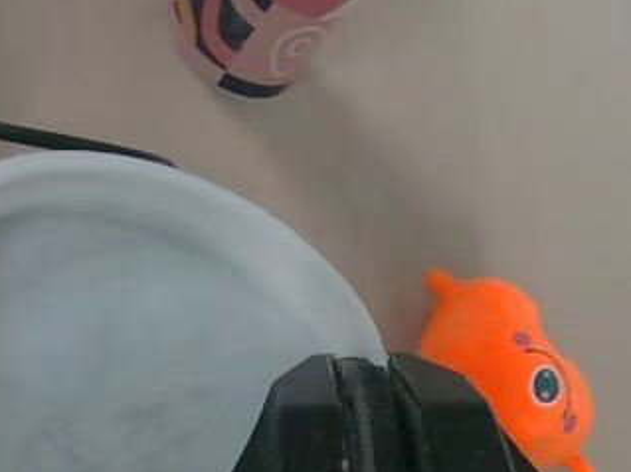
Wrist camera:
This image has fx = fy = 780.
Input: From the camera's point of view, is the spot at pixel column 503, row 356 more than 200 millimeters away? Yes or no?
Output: Yes.
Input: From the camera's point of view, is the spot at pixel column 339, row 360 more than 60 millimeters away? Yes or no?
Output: Yes.
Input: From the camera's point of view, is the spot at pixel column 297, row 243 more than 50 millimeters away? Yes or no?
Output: Yes.
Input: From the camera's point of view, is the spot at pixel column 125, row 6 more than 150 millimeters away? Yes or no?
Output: Yes.
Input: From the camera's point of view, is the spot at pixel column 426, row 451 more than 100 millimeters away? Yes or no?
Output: No.
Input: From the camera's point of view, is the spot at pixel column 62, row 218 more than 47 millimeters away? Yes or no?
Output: Yes.
